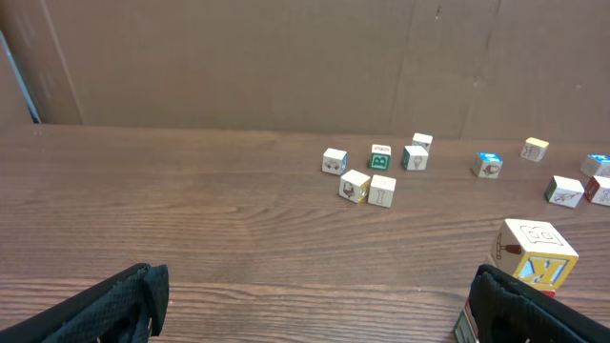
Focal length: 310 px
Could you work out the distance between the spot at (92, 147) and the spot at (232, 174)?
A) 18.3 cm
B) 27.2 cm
B
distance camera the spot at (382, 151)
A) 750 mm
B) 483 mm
B
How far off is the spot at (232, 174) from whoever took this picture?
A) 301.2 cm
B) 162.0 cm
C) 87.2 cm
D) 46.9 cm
D
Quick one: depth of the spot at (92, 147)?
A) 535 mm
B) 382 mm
A
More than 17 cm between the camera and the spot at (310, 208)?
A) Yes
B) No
A
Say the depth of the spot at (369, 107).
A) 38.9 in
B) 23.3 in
B
